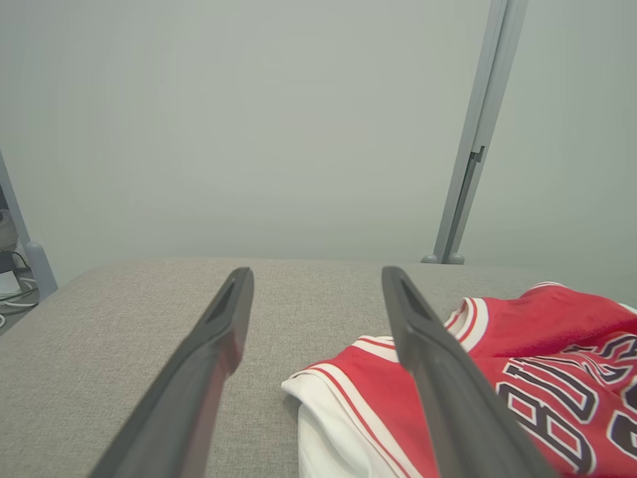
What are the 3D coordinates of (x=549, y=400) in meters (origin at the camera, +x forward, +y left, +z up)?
(0.199, -0.149, -0.104)

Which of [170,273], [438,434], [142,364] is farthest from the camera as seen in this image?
[170,273]

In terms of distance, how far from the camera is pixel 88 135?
66.9cm

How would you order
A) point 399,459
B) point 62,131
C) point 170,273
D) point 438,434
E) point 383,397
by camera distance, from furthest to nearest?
point 62,131 → point 170,273 → point 383,397 → point 399,459 → point 438,434

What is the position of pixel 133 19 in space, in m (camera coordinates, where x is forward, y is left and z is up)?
(0.587, 0.328, 0.390)

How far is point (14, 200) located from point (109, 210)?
210 mm

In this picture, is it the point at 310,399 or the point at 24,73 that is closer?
the point at 310,399

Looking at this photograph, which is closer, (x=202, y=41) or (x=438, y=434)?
(x=438, y=434)

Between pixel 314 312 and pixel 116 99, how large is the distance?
59.7 centimetres

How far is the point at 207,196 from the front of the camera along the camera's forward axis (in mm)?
730

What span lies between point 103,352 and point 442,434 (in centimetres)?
33.2

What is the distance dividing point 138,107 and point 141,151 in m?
0.085

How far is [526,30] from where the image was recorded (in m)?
0.609

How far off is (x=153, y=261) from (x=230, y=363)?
18.21 inches

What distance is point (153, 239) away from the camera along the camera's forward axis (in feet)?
2.527

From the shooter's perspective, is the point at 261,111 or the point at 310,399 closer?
the point at 310,399

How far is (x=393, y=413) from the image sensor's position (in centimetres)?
22.0

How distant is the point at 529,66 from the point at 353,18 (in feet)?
1.179

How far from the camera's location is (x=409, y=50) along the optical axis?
0.619 metres

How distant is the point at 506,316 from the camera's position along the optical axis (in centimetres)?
29.1

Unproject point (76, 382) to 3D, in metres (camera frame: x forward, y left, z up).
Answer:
(0.265, 0.203, -0.120)

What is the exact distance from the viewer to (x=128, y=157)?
690 mm

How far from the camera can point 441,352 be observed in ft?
0.232
